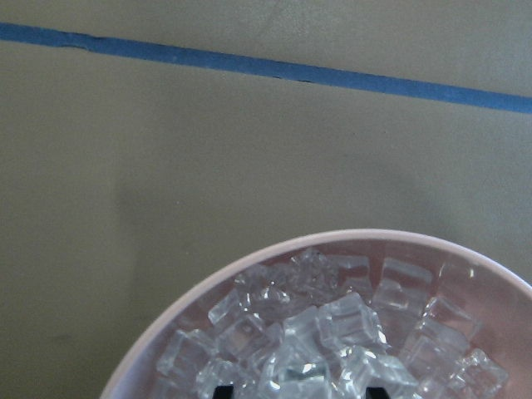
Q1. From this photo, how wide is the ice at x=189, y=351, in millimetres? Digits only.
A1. 19

